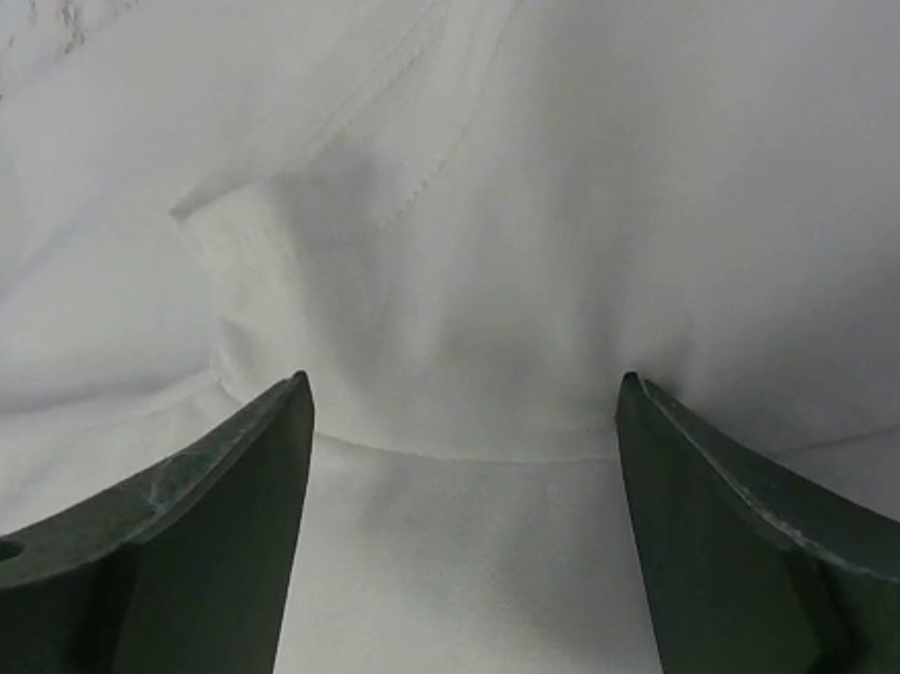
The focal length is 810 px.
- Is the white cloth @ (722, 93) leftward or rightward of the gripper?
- Right.
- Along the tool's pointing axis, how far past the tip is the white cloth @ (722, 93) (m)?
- 0.032 m.
